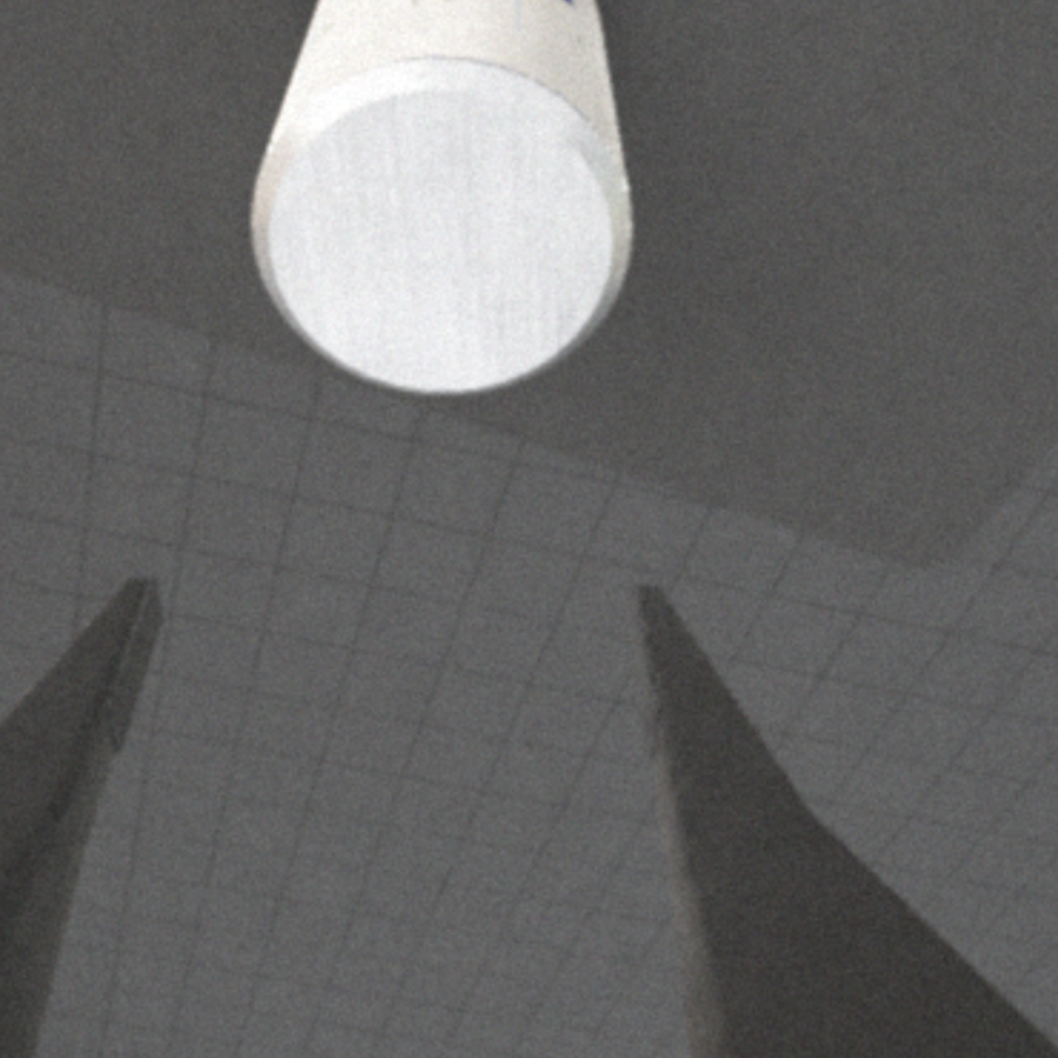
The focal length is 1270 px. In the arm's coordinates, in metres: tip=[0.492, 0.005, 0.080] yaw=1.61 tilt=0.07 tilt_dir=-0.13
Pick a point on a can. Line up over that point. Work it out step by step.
Can: pixel (447, 158)
Going straight down, the gripper lands at: (431, 221)
Error right in the picture ≈ 0.003 m
Error up in the picture ≈ 0.013 m
Picture right, in the arm's axes = (cos(yaw), sin(yaw)) = (cos(1.61), sin(1.61)) = (-0.039, 0.999)
Picture up, in the arm's axes = (-sin(yaw), cos(yaw)) = (-0.999, -0.039)
Move = error right × picture right + error up × picture up = 0.003 × (-0.039, 0.999) + 0.013 × (-0.999, -0.039) = (-0.013, 0.002) m
Target = tip + move = (0.492, 0.005) + (-0.013, 0.002) = (0.479, 0.007) m
Distance to move = √((-0.013)² + 0.002²) = 0.013 m
Lined up before the move (within 0.02 m)? 0.013 < 0.02, so yes
